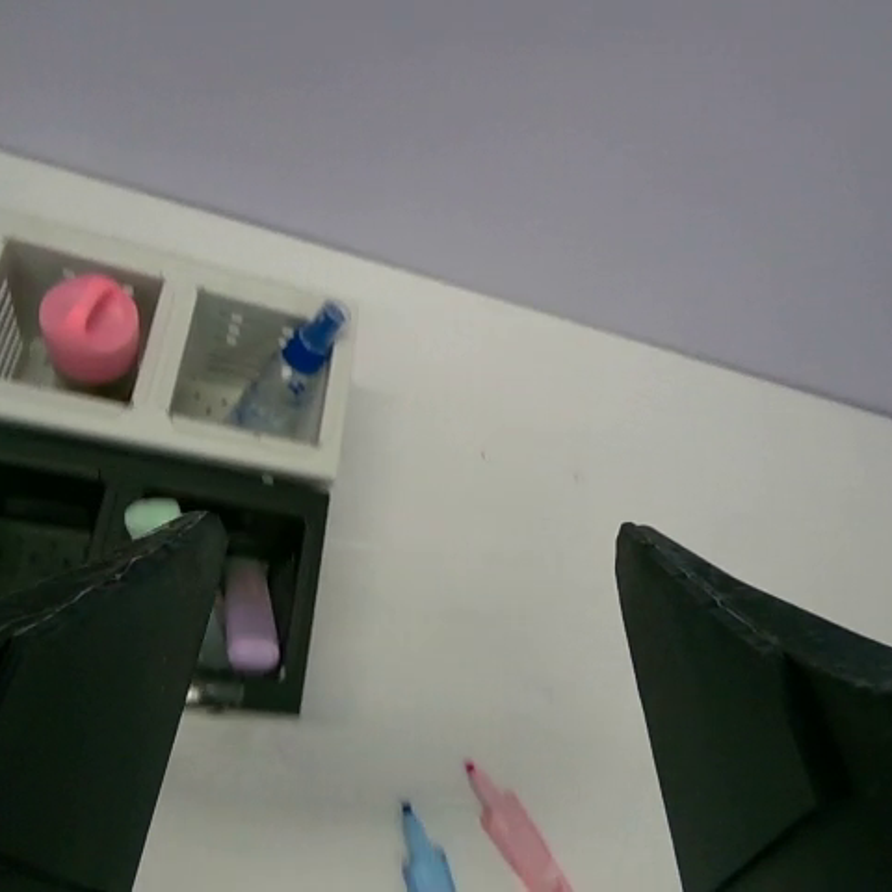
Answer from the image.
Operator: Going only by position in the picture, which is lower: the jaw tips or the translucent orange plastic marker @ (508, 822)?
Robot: The translucent orange plastic marker @ (508, 822) is lower in the picture.
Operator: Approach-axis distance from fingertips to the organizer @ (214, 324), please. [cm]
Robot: About 23 cm, forward only.
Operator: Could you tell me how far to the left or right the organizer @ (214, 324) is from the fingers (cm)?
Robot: Estimate: 12 cm left.
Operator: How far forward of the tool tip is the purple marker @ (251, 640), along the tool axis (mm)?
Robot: That'd be 61 mm.
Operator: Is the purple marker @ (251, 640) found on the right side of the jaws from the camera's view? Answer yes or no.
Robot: No
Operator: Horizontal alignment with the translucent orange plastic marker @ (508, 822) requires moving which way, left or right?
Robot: The translucent orange plastic marker @ (508, 822)? right.
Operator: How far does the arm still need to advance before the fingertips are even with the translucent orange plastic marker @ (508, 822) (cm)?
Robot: 3 cm or so.
